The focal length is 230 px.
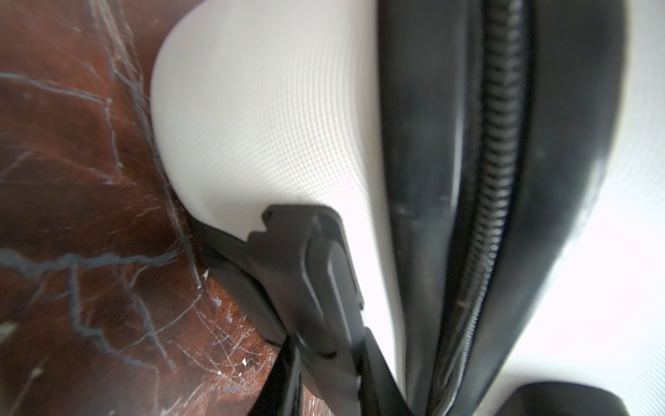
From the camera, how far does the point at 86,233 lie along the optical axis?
0.229 feet

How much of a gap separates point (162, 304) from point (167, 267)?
0.013m

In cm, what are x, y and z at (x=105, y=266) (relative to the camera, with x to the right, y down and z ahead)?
(-7.2, 1.7, 7.4)

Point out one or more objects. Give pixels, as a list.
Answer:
- black zipper band [496,144]
- black handle fitting [317,281]

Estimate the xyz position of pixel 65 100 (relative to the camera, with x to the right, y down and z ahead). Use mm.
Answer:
(-75, -28, 66)

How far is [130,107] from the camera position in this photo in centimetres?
8.1

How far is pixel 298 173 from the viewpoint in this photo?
0.191 ft

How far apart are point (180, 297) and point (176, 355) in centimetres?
2.1

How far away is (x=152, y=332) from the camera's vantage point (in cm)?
8.7

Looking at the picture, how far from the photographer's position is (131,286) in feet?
0.265

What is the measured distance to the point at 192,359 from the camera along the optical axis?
0.337 ft

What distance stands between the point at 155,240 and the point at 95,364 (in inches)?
1.49

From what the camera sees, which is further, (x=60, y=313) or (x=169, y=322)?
(x=169, y=322)

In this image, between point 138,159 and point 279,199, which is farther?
point 138,159

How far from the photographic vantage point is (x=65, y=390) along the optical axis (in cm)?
6.5

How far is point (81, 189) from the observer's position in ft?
0.226

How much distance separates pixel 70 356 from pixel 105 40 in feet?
0.295
